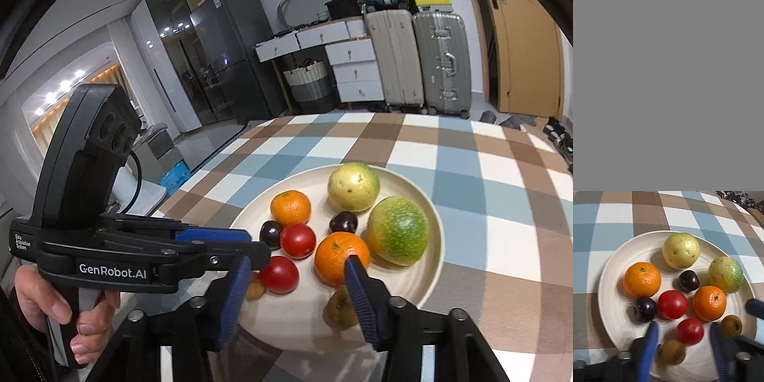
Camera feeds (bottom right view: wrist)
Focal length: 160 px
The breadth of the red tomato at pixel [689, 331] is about 1.2 in.
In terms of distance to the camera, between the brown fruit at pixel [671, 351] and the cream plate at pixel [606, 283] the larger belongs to the cream plate.
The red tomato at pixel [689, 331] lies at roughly 5.7 in from the camera.
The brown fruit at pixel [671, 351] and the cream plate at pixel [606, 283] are 3.7 in apart.
